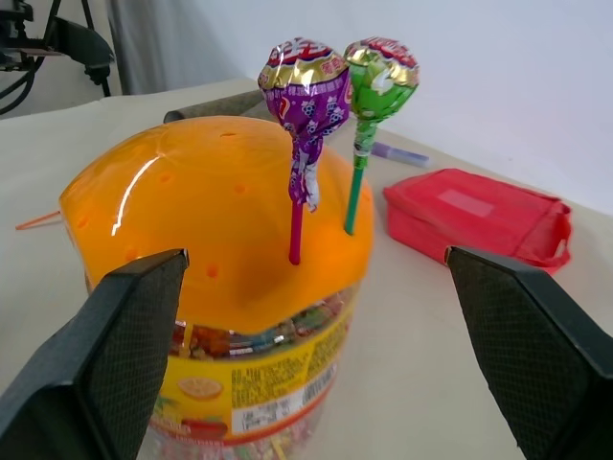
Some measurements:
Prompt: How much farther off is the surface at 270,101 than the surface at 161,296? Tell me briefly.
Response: 2.9 centimeters, approximately.

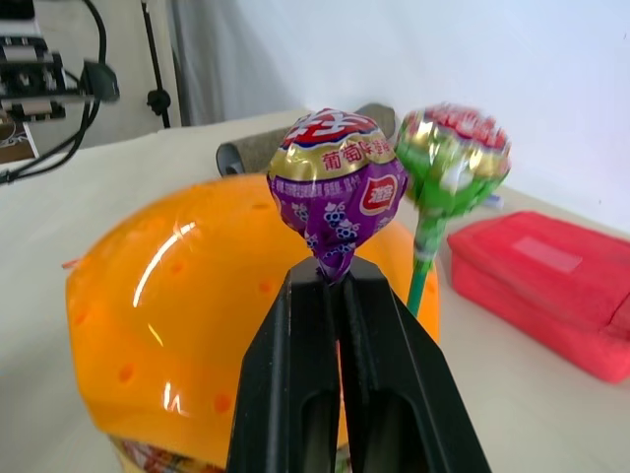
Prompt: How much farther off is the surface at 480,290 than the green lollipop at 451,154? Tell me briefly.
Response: 31.6 centimeters, approximately.

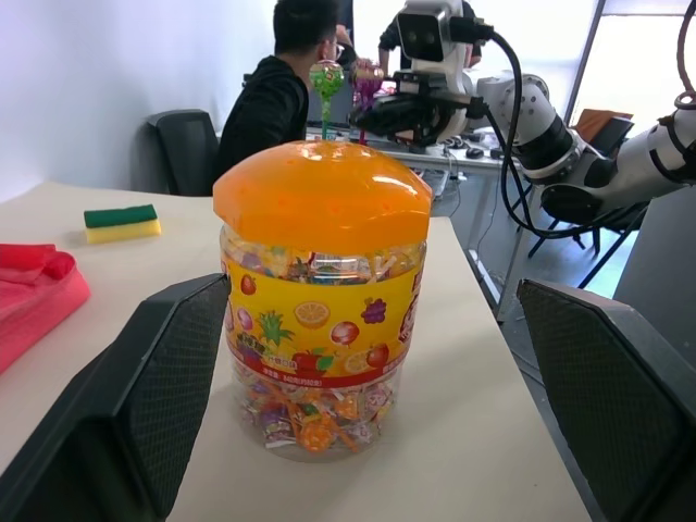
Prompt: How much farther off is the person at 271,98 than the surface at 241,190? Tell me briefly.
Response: 81.8 centimeters, approximately.

